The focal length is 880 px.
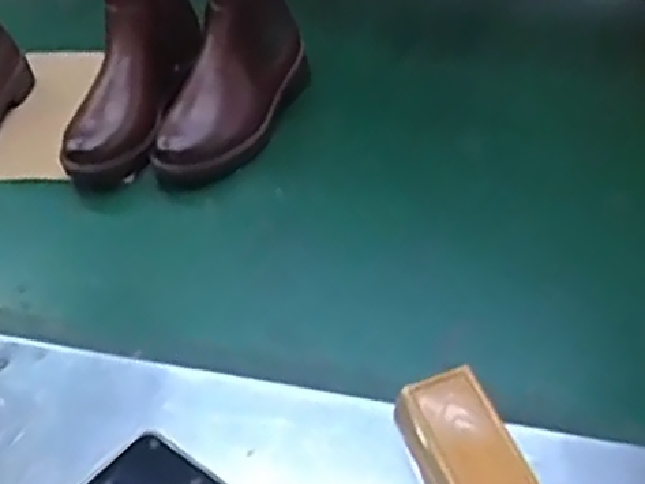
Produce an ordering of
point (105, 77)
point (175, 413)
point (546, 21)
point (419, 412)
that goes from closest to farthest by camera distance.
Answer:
point (419, 412) → point (175, 413) → point (105, 77) → point (546, 21)

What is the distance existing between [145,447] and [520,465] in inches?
10.81

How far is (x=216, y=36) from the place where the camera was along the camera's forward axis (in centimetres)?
92.4

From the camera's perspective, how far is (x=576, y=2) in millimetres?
1084

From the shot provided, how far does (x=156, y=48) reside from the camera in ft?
3.217

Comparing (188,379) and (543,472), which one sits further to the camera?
(188,379)

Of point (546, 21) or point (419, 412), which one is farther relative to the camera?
point (546, 21)

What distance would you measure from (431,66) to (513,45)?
0.108 metres

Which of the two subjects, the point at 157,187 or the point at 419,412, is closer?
the point at 419,412

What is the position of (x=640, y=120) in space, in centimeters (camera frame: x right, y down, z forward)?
(40.8, -15.6, 111.1)

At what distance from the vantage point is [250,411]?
69.8 centimetres

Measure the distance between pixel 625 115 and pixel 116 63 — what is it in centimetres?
62.9

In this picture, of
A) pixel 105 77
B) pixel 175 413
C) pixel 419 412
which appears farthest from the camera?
pixel 105 77

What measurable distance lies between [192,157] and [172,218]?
73 millimetres

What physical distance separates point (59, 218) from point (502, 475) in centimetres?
59.7

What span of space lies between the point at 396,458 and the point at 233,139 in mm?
433

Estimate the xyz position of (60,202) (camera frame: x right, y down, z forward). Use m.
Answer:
(-0.279, -0.041, 0.971)

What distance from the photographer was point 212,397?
0.705 metres

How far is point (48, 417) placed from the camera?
738mm

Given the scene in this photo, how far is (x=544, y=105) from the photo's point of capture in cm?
114.8

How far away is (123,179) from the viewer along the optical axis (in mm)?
944

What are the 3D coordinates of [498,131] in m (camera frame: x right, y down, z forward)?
(0.207, -0.129, 1.027)

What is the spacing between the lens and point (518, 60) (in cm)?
113.1
